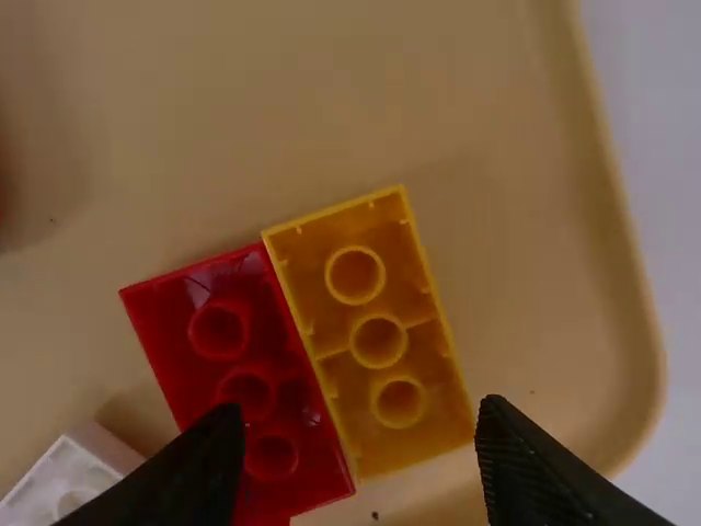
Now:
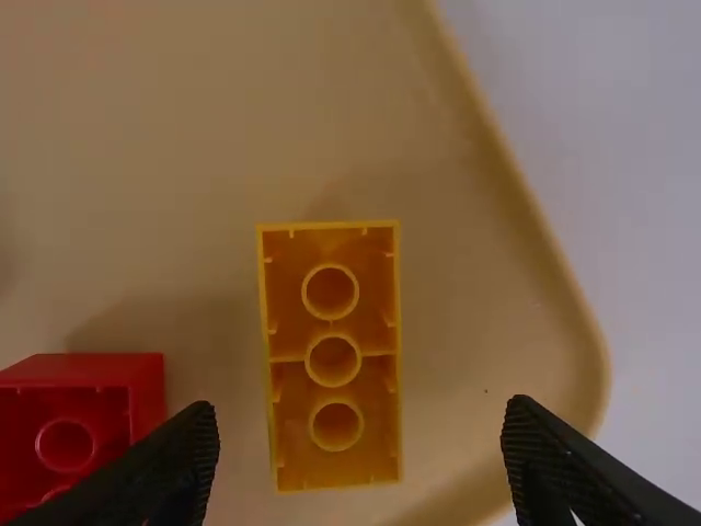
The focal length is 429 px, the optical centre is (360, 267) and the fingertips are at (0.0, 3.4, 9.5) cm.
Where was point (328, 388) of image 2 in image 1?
[381, 370]
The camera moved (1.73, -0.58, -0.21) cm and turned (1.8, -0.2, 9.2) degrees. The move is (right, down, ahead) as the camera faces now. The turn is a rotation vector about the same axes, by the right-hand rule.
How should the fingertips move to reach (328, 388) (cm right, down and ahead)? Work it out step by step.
In image 1: (381, 370)
Lens distortion: small
Corrected for the turn = (381, 370) rotated by (-1.8, 0.2, -9.2) degrees = (400, 379)
Disparity in x = 400 - 328 = 72 px
Pixels from centre = 400 - 360 = 40 px
Depth = (focal length * move right - pixels from centre * move ahead) / disparity = (429 * 1.73 - 40 * (-0.21)) / 72 = (742.17 - (-8.4)) / 72 = 750.57 / 72 = 10.4 cm
Right of the camera = (x - centre x) * depth / focal length = (328 - 360) * 10.4 / 429 = -0.8 cm
Down from the camera = (y - centre y) * depth / focal length = (388 - 267) * 10.4 / 429 = 2.9 cm
Offset = (right, down, depth) - fingertips = (-0.8, 2.9, 10.4) - (0.0, 3.4, 9.5) = (-0.8, -0.5, 0.9) cm
Is that point where the fingertips would close? maybe
